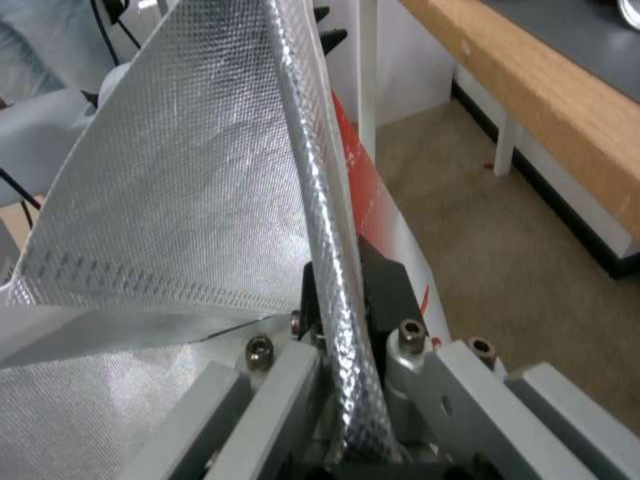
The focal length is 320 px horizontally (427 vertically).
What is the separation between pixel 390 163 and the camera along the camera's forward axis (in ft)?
4.506

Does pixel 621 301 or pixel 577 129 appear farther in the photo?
pixel 621 301

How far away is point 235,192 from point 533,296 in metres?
1.008

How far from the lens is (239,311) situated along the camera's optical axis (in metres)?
0.189

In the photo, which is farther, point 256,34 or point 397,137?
point 397,137

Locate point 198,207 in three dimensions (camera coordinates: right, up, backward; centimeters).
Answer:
(-6.6, 1.3, -17.2)

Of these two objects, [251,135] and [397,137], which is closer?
[251,135]

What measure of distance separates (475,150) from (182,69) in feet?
4.493

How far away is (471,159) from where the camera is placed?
1287 mm

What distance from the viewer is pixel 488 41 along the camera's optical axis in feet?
0.809

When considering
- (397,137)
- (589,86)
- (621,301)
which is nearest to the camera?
(589,86)

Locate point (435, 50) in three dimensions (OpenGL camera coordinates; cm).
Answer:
(49.4, 62.7, -140.4)

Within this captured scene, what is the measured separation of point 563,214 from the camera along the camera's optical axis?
40.77 inches

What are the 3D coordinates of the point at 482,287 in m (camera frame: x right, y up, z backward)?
(0.487, -0.104, -0.979)

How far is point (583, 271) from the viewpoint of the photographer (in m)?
0.940

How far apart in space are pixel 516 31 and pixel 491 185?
105.8 cm

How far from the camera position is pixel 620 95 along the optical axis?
184mm

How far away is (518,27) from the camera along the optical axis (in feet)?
0.827

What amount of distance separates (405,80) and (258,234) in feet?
4.694

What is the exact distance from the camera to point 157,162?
0.509 ft

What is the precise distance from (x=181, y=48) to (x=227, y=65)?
20mm

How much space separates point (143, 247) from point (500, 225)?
3.796 ft

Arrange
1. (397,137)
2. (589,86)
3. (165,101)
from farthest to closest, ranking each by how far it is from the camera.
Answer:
(397,137), (589,86), (165,101)
